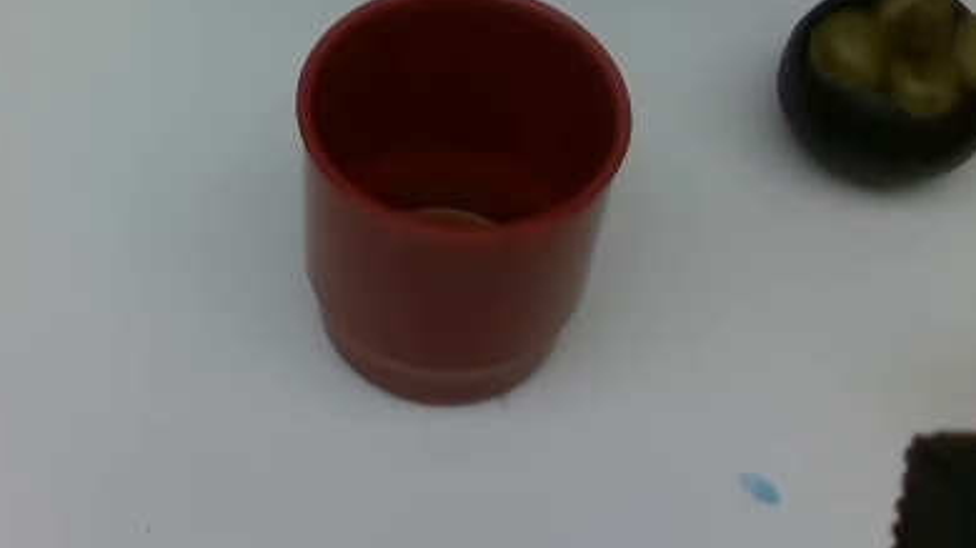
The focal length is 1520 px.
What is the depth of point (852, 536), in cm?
39.3
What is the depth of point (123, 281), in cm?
43.2
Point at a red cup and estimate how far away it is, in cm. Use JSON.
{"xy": [459, 106], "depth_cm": 41.6}
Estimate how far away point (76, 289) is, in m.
0.43
